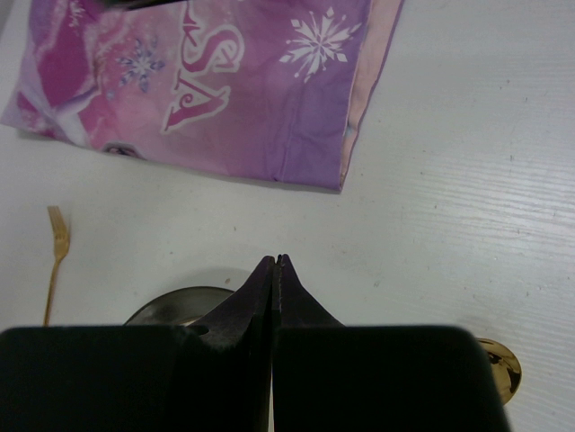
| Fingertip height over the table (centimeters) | 12 |
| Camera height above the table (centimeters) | 26 |
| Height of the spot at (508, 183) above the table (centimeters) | 0 |
